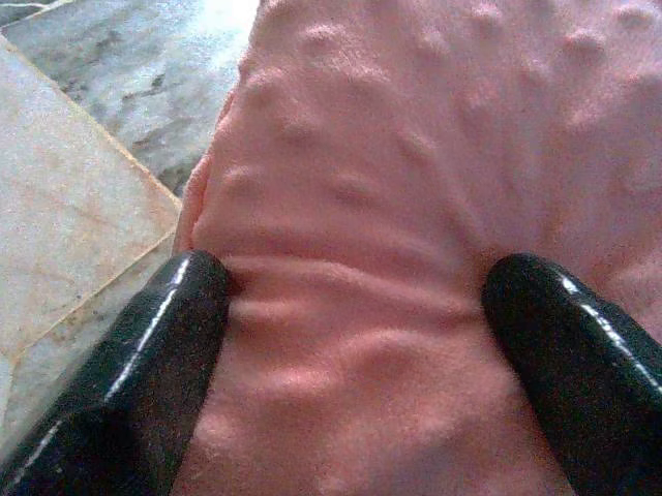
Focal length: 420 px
Can you tell how far the surface at (50, 157) is from the camera?

Around 46.8 cm.

Can you tell how far the pillow at (414, 207) is from the camera?

Around 9.5 cm.

Can you tell how far the surface at (236, 296) is from the camera?

Around 9.3 cm.

Can you tell how far the surface at (306, 29) is from the camera?

Around 9.9 cm.

Can you tell how far the surface at (155, 225) is from the camera?

Around 47.1 cm.

